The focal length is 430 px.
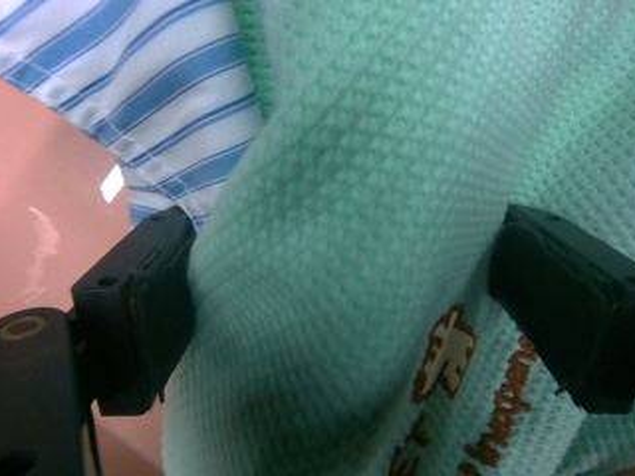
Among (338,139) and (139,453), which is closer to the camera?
(338,139)

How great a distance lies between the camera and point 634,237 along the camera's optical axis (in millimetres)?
85

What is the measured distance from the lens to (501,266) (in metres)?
0.091

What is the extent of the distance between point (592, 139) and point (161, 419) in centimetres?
13.5

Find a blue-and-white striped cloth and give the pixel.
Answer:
[147,90]

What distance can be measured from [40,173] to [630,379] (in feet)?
0.461

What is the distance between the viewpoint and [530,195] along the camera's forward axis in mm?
90

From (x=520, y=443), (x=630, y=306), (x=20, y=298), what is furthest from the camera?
(x=20, y=298)

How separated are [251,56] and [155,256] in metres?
0.043

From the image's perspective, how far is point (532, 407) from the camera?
88mm

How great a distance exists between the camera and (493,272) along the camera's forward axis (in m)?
0.094

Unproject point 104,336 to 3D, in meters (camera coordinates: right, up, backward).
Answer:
(-0.034, -0.016, -0.069)

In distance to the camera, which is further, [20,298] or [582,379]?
[20,298]

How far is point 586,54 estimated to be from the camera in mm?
82

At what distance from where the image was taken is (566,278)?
0.242 ft

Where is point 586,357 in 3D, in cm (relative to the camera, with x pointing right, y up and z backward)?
(4.4, -2.0, -7.0)

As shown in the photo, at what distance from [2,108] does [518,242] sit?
0.429 ft

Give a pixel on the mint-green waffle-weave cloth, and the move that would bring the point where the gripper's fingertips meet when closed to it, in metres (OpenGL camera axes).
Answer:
(366,199), offset (0.003, 0.002, 0.038)

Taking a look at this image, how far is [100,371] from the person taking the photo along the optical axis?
0.072 meters
